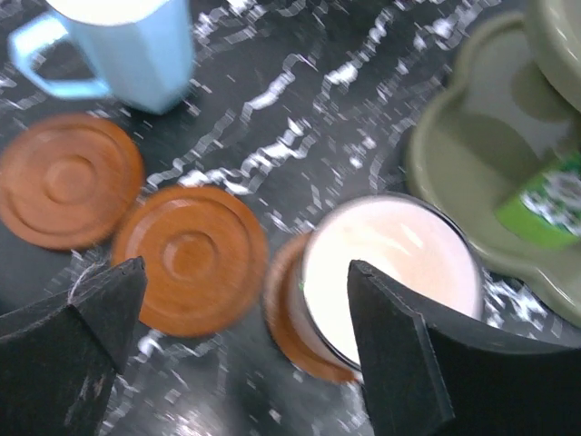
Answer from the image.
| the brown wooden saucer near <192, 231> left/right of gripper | left |
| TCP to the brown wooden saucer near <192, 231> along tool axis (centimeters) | 9.9 |
